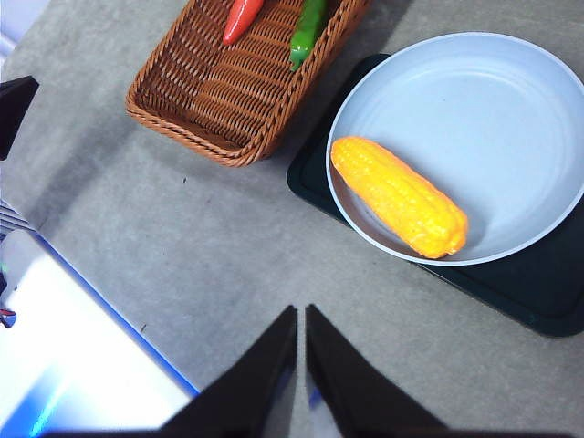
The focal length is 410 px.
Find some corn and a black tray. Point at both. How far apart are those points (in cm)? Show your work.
Corn: at (399, 195), depth ≈ 30.8 cm
Black tray: at (538, 292), depth ≈ 28.7 cm
Gap across the image ≈ 11.4 cm
Depth gap = 30.8 - 28.7 = 2.1 cm
Distance = √(gap across the image² + depth gap²) = √(11.4² + 2.1²) = 11.6 cm
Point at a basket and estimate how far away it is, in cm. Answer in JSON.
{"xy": [211, 137], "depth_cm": 41.0}
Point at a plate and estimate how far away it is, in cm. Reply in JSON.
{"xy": [511, 101], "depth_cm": 33.8}
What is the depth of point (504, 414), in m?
0.277
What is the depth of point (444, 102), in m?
0.360
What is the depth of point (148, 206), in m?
0.460
